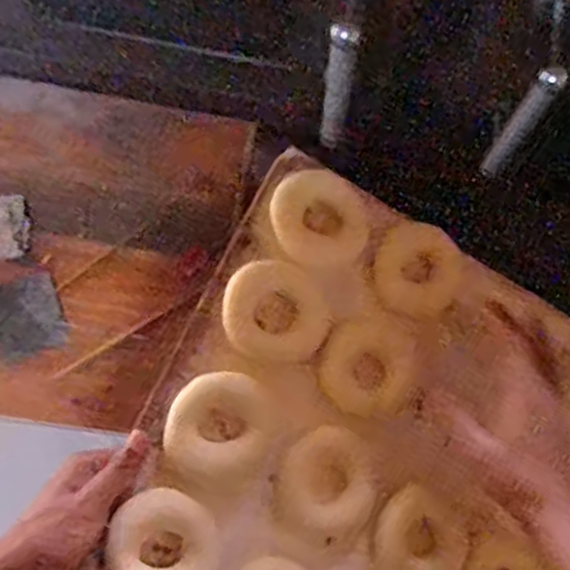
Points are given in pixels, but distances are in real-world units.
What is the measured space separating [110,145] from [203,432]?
54.9 cm

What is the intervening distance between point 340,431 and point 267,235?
176 millimetres

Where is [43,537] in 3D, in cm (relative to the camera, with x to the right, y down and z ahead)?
(-17.0, 17.9, 51.9)

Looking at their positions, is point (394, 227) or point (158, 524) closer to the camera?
point (158, 524)

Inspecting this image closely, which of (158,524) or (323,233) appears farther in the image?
(323,233)

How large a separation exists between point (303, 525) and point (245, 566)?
5.5 centimetres

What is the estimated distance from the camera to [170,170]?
1.010 metres

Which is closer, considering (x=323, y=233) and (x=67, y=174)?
(x=323, y=233)

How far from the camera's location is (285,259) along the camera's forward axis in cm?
61.0

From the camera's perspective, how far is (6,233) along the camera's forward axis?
3.239 ft

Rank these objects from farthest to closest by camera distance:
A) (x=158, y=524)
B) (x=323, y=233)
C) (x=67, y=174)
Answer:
(x=67, y=174), (x=323, y=233), (x=158, y=524)

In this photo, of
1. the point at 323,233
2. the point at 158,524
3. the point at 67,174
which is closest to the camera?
the point at 158,524

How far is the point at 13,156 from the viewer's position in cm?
97.9

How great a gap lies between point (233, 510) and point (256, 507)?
0.019 metres

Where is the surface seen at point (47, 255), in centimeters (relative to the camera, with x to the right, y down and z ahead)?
(-31.8, -3.9, 101.0)

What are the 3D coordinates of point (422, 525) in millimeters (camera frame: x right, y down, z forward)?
(116, 203, 589)

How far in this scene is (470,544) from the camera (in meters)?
0.593

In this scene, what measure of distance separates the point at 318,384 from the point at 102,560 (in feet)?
0.695

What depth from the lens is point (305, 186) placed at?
0.618 metres

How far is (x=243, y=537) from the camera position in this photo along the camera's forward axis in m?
0.568

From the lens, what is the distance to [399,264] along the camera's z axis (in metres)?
0.628

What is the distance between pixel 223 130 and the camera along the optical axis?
986 millimetres
